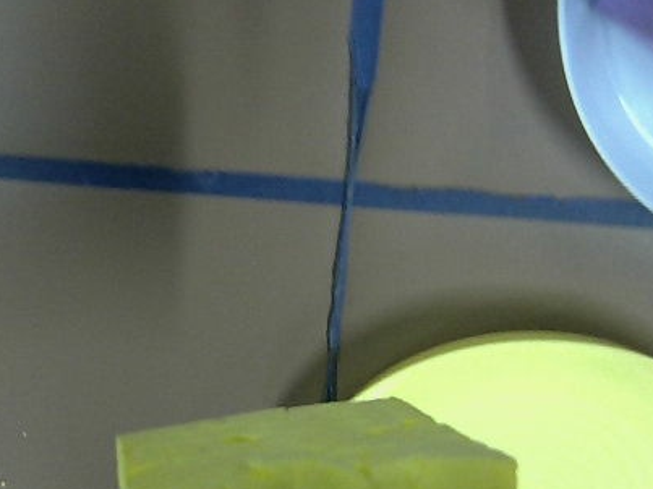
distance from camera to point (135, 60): 10.7 in
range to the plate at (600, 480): 13.3 in
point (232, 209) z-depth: 11.6 in
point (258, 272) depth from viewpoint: 12.1 in
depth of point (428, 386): 12.6 in
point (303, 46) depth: 10.4 in
